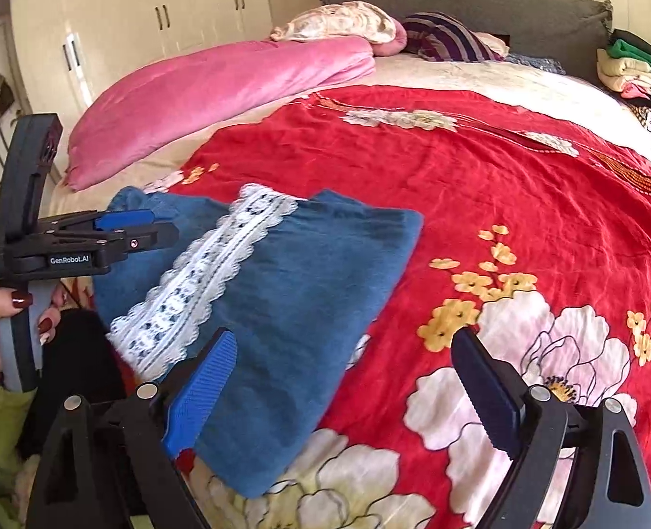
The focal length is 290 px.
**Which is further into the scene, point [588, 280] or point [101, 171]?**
Point [101, 171].

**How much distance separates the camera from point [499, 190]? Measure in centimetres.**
27.7cm.

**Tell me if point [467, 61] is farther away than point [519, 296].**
Yes.

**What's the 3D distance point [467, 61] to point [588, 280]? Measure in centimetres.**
141.4cm.

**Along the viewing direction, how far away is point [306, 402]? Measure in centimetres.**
15.7cm.

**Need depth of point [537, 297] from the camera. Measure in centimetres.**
17.6cm.

